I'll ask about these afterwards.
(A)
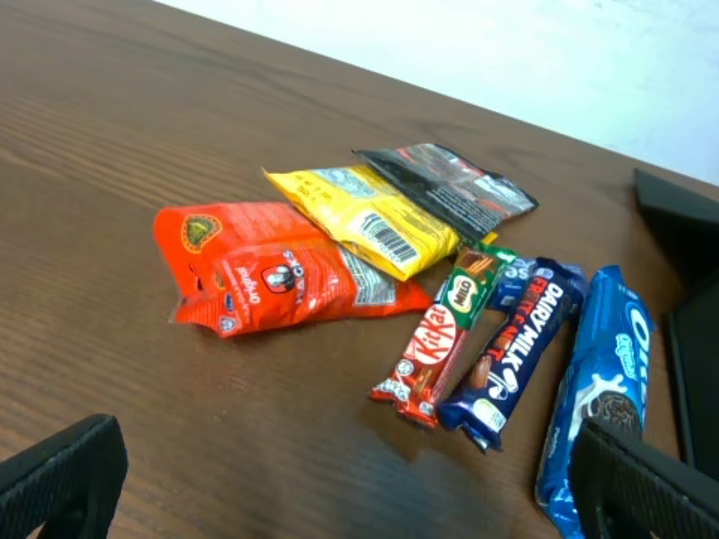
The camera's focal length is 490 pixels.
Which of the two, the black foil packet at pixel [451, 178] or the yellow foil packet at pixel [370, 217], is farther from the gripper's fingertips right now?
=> The black foil packet
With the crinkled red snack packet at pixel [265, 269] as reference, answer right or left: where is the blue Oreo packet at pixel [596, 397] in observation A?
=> Right
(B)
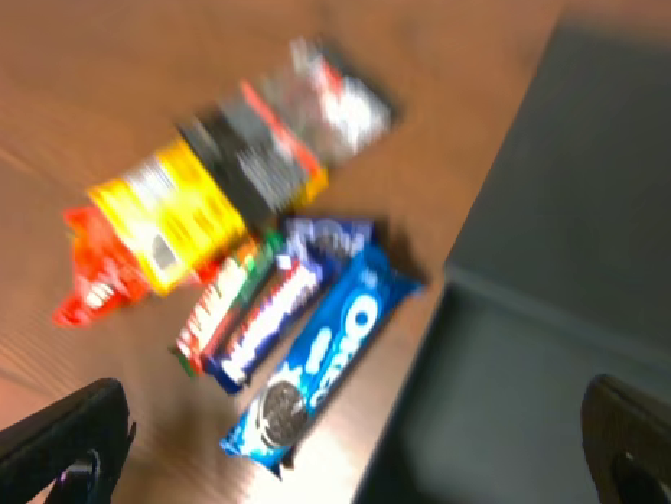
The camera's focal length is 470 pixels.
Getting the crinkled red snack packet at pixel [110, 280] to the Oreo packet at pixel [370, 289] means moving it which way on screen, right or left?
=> Right
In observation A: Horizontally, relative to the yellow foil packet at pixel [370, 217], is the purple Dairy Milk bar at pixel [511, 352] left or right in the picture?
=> Right
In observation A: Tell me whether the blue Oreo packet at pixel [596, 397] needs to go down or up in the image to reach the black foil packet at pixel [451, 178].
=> Up
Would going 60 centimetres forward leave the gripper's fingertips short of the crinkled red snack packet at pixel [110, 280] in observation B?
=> No
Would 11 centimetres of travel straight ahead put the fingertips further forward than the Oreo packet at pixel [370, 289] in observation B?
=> No
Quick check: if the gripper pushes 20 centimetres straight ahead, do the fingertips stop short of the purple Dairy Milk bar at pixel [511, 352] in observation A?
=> No
